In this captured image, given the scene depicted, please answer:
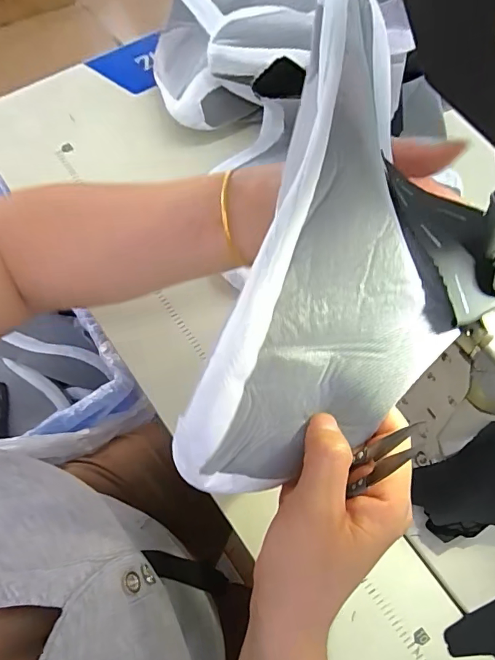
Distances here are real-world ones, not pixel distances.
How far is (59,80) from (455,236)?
1.800 ft

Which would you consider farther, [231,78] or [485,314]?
[231,78]

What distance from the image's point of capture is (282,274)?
20.2 centimetres

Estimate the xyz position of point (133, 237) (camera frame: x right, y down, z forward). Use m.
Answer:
(-0.074, -0.054, 0.344)

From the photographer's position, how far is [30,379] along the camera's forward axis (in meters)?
0.750

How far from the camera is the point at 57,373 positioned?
751 millimetres

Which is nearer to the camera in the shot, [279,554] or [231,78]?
[279,554]

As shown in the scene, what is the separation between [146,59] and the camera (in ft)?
2.108

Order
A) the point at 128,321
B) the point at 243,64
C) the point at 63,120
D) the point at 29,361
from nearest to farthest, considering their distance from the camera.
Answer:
the point at 128,321 < the point at 243,64 < the point at 63,120 < the point at 29,361

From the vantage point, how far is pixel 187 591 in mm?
378

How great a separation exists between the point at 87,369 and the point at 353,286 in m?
0.623

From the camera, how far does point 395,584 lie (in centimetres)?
30.6

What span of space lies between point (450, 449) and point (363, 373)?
6.91 inches

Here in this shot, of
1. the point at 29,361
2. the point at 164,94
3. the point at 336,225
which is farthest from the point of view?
the point at 29,361

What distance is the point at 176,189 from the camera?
13.44 inches

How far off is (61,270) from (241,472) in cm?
21.8

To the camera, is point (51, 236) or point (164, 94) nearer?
point (51, 236)

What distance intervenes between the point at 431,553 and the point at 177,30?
1.881 ft

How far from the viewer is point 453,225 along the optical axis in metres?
0.224

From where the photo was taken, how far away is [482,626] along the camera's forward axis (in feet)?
0.918

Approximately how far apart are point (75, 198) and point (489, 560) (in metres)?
0.411

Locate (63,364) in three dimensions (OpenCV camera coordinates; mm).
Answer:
(-284, 72, 748)

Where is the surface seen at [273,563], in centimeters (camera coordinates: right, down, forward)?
(1.2, 10.9, 18.3)
